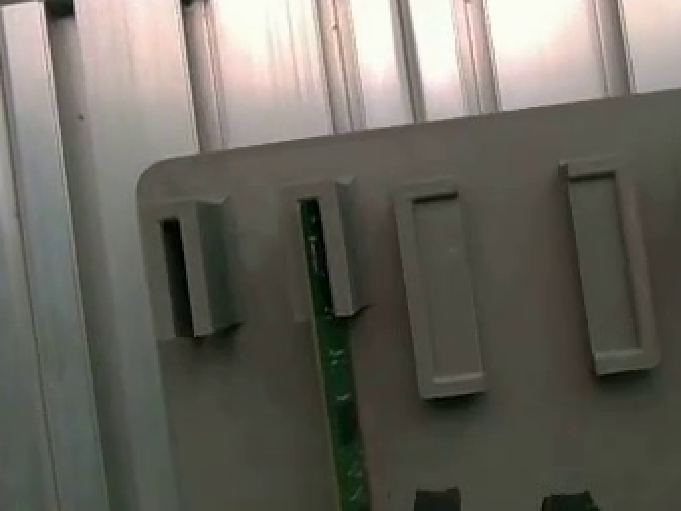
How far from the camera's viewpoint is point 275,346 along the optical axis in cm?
23.0

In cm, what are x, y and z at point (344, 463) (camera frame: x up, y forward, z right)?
(-5.3, 21.0, 0.2)

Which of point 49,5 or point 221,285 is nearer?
point 221,285

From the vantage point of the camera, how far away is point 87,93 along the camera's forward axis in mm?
244

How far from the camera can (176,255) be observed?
0.216m

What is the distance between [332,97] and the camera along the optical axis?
0.238m

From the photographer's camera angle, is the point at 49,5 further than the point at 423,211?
Yes

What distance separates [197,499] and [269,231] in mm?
78

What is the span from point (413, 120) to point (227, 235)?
0.062 m

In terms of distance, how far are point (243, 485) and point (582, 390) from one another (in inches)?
3.88

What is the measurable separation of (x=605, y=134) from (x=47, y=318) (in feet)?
0.555

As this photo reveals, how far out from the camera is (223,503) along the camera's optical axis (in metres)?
0.233

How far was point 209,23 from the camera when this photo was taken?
0.244 m

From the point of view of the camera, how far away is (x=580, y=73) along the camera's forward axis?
8.84 inches

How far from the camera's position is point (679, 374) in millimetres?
215

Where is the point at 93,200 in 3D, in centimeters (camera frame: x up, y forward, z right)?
(1.6, 24.6, -7.2)

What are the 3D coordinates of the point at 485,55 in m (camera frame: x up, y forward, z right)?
(0.059, 0.231, 0.043)

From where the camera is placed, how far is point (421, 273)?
215 mm

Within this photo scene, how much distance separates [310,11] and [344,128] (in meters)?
0.036

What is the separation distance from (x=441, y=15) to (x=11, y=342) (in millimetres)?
157

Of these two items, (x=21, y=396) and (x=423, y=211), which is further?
(x=21, y=396)
